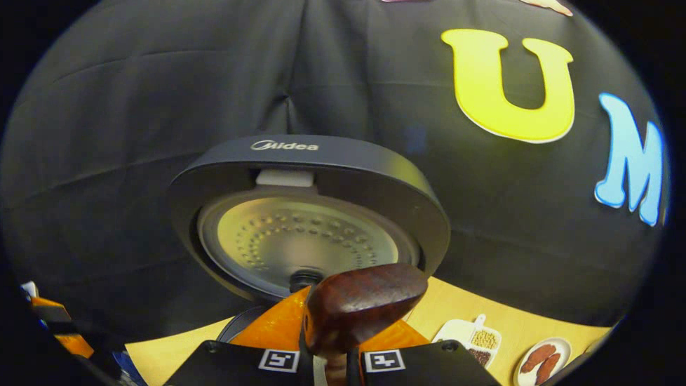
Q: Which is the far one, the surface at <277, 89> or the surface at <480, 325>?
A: The surface at <277, 89>.
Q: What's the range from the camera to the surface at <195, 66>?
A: 516mm.
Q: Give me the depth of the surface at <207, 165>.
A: 105mm.
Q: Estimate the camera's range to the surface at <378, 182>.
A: 108mm.
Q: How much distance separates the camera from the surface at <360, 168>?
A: 104mm.
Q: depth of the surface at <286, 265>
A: 209mm.
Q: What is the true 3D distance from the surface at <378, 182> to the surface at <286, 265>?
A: 152mm.
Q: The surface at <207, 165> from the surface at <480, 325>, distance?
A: 593mm.
